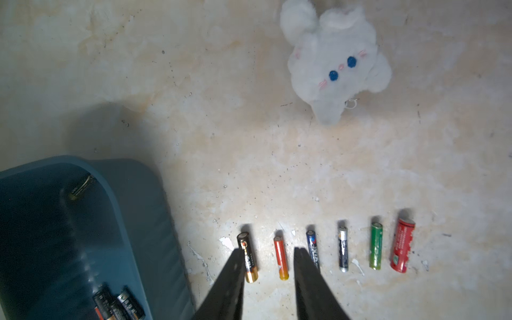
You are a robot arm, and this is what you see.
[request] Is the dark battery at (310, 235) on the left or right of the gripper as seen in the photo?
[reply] Right.
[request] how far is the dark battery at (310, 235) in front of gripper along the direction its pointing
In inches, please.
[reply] 2.8 in.
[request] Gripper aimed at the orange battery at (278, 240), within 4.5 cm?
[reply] No.
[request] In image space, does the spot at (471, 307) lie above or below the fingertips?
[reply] Below.
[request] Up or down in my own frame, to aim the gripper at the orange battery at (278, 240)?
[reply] Down.
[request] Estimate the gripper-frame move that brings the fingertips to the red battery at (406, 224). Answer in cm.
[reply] 13.0 cm right, 3.9 cm down and 6.2 cm forward.
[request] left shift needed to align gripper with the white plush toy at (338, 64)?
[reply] No.
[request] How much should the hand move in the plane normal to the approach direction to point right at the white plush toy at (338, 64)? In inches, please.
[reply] 2.1 in right and 3.4 in up.
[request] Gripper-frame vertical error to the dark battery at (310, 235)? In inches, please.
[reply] 2.4 in down.
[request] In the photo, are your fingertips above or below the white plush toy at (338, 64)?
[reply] Below.
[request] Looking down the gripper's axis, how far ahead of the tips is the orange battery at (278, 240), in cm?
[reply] 7.2 cm.
